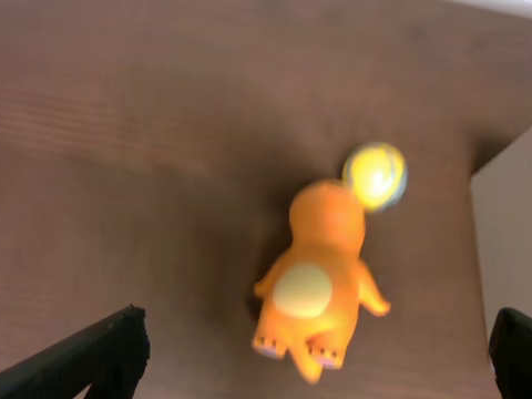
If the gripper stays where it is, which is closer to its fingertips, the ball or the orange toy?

The orange toy.

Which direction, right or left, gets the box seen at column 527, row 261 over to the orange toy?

Left.

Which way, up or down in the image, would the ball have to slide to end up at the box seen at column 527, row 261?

Down.

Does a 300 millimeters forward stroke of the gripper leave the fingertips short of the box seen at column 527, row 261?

No.

